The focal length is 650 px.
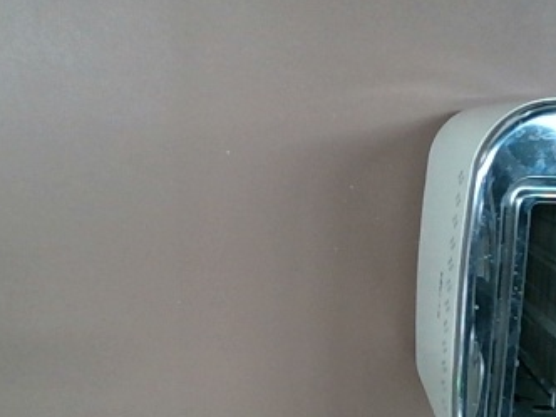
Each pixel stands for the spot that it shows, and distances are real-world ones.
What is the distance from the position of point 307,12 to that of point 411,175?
15.3cm

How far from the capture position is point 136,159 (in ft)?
1.782

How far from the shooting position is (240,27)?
525 mm

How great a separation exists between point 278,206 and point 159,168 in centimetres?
10.3

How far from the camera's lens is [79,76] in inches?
21.13

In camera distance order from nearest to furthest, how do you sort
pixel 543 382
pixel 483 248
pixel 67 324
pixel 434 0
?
pixel 483 248 < pixel 543 382 < pixel 434 0 < pixel 67 324

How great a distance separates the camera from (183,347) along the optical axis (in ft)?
1.843

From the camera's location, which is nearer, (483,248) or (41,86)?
(483,248)

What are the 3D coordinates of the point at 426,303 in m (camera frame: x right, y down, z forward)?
(0.110, 0.071, 0.472)

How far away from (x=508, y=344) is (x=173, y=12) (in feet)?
1.166

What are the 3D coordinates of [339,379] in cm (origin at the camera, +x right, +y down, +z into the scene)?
(5.4, 15.0, 55.8)

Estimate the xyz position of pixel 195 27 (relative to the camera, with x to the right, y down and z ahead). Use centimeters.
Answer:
(-6.5, -14.2, 52.7)

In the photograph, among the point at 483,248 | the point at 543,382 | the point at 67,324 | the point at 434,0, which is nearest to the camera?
the point at 483,248

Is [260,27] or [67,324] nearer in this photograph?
[260,27]

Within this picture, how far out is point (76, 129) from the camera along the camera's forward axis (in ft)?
1.780

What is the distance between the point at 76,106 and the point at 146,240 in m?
0.122

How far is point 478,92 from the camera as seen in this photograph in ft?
1.712

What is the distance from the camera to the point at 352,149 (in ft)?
1.747

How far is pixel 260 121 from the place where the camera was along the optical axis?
533 mm

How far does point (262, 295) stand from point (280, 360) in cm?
6.1

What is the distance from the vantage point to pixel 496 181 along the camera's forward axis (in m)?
0.350

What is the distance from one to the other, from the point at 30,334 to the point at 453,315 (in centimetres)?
37.5

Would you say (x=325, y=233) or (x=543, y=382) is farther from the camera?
(x=325, y=233)
